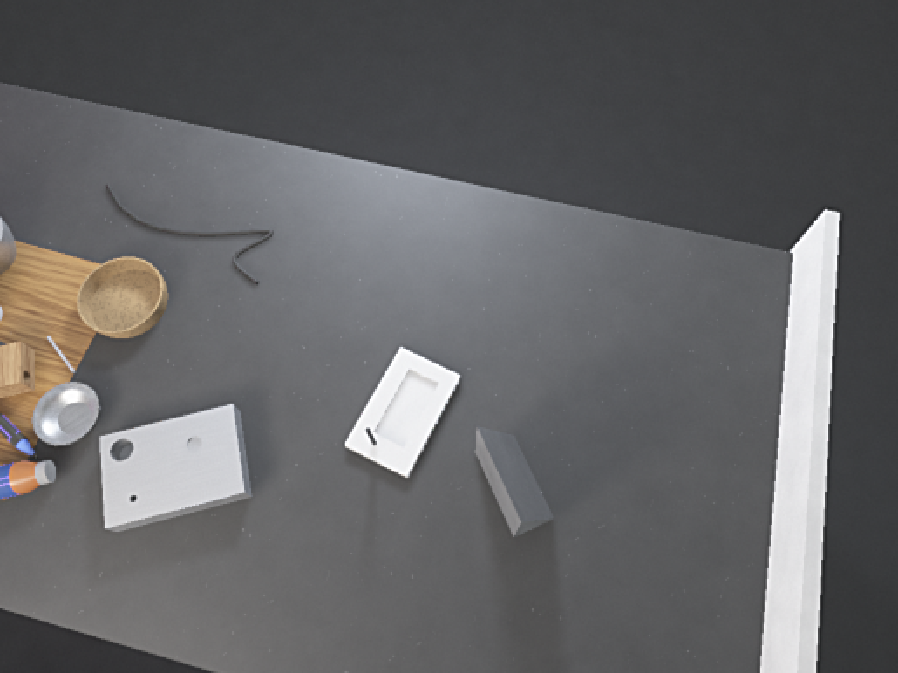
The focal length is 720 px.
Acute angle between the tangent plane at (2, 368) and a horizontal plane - 0°
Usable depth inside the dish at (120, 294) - 3 cm
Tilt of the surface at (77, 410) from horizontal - 2°
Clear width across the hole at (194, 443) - 2 cm
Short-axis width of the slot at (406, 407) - 5 cm
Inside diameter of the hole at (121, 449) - 3 cm
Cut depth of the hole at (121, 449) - 3 cm
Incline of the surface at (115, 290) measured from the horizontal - 0°
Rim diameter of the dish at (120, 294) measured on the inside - 12 cm
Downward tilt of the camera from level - 68°
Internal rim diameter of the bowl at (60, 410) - 9 cm
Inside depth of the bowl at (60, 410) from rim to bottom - 2 cm
